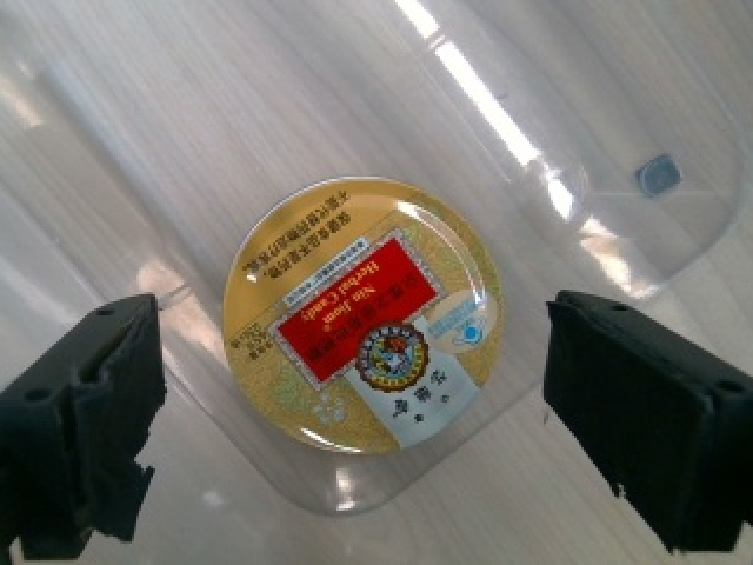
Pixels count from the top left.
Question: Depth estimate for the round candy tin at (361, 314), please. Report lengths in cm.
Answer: That's 12.5 cm.

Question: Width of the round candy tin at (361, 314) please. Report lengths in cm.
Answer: Just about 6.8 cm.

